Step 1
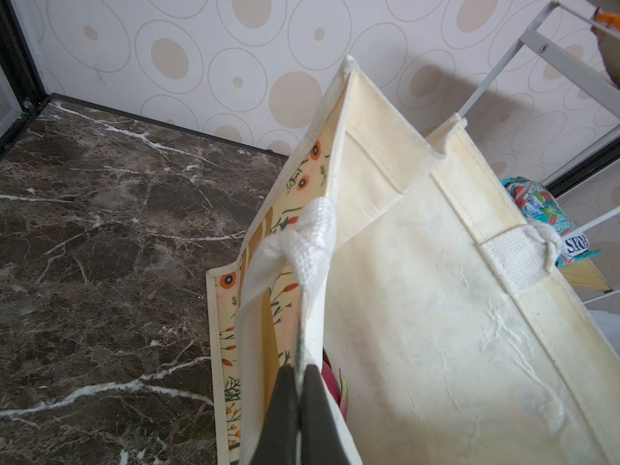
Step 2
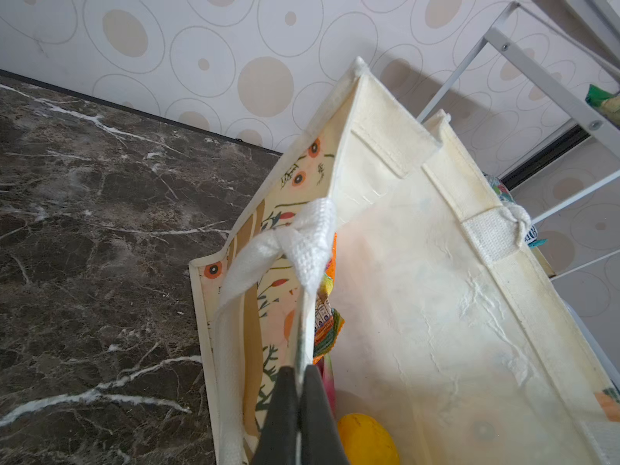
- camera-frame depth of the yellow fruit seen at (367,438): 24.1 centimeters
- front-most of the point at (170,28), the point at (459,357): the point at (459,357)
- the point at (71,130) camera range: 35.6 centimeters
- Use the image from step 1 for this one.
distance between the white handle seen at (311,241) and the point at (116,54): 51.8 centimeters
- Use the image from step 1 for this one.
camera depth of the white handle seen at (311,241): 9.4 centimeters
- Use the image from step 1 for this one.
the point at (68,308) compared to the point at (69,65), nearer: the point at (68,308)
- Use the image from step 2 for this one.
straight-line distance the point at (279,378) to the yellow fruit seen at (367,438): 21.4 centimeters
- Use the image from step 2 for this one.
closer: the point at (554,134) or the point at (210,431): the point at (210,431)
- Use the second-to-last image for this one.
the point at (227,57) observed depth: 43.1 centimeters
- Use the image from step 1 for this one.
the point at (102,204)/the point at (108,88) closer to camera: the point at (102,204)
